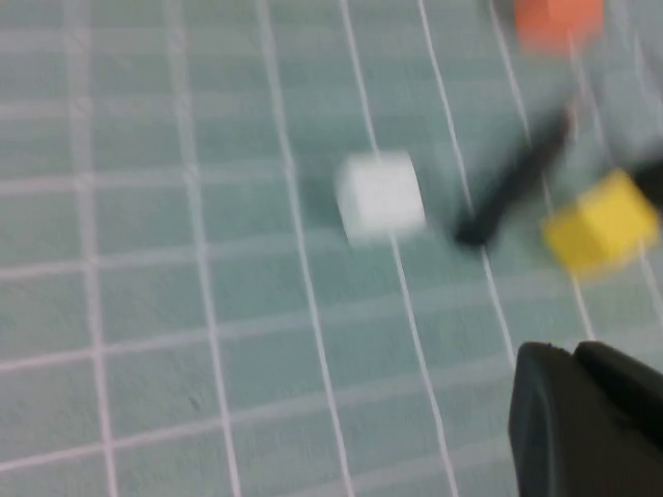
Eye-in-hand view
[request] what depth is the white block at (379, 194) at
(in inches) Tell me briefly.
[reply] Somewhere near 12.2 inches.
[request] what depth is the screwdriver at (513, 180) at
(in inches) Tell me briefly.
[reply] Somewhere near 14.3 inches.
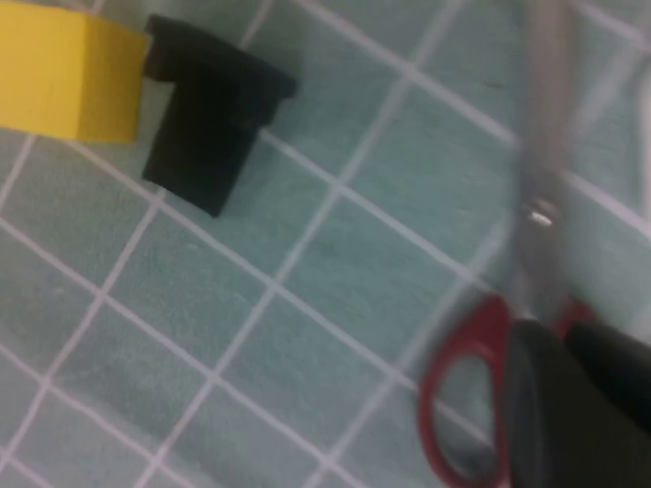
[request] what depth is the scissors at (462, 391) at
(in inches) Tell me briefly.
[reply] Somewhere near 7.8 inches.
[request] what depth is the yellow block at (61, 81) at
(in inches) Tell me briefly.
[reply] Somewhere near 6.4 inches.
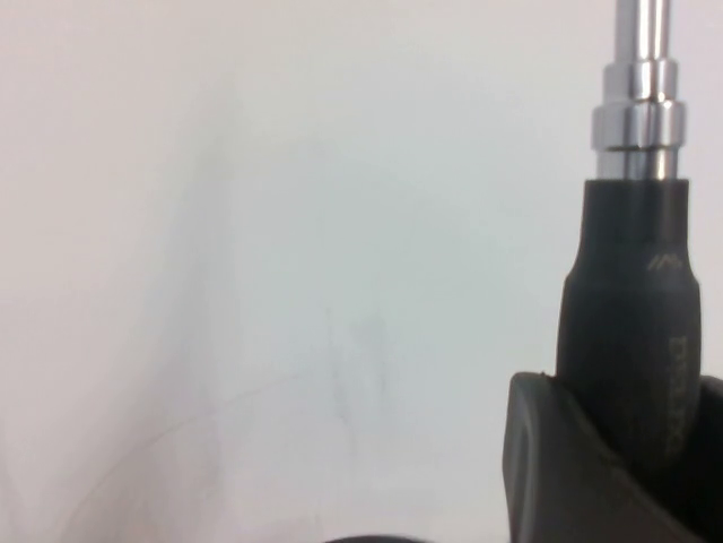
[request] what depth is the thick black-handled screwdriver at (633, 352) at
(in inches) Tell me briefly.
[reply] Somewhere near 4.0 inches.
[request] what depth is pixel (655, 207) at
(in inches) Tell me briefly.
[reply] Somewhere near 4.0 inches.
